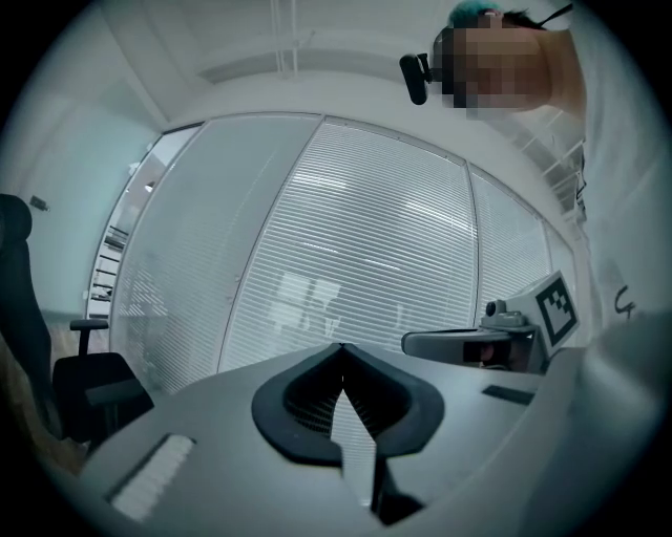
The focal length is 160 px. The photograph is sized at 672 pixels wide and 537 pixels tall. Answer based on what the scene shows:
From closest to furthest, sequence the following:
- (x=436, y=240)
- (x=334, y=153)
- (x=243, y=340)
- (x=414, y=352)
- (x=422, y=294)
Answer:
(x=414, y=352) < (x=243, y=340) < (x=422, y=294) < (x=436, y=240) < (x=334, y=153)

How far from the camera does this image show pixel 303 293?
2.101 ft

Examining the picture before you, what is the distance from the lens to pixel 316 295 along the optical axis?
2.101ft

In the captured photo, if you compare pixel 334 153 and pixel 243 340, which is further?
pixel 334 153

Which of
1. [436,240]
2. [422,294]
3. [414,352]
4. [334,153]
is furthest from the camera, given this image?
[334,153]

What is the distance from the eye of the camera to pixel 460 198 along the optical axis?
0.801m

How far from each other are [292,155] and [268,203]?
0.363 metres

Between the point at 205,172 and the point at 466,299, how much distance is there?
1719 millimetres

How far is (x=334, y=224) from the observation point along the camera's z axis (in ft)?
2.345

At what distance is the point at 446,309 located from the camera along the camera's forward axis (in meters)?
0.646

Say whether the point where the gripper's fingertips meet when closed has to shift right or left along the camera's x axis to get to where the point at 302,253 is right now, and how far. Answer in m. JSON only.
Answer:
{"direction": "left", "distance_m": 0.155}

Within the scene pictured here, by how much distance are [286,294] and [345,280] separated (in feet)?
0.842

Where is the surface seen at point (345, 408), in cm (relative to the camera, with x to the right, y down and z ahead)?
(3.7, 55.4, 49.9)

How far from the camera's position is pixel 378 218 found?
0.733m

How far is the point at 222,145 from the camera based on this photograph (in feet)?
2.721

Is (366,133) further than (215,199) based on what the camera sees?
Yes

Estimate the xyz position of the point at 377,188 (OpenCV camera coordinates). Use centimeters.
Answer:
(21.7, -42.5, 77.5)

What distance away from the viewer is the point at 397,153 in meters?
0.853

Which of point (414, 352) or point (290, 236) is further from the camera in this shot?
point (290, 236)

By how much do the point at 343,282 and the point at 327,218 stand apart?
31.0 cm

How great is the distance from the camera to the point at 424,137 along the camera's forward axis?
87.0 cm

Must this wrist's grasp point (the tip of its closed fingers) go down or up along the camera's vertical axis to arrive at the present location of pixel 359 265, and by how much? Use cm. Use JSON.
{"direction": "up", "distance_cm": 6.2}

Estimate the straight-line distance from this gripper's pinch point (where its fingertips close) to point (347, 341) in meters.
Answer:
0.547

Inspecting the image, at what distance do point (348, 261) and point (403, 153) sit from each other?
0.841 meters

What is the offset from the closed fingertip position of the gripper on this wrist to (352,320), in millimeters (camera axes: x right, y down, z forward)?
(56, 161, 512)

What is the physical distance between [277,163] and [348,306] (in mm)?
873

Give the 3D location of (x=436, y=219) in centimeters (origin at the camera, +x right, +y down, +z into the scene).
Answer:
(53.7, -26.0, 75.2)
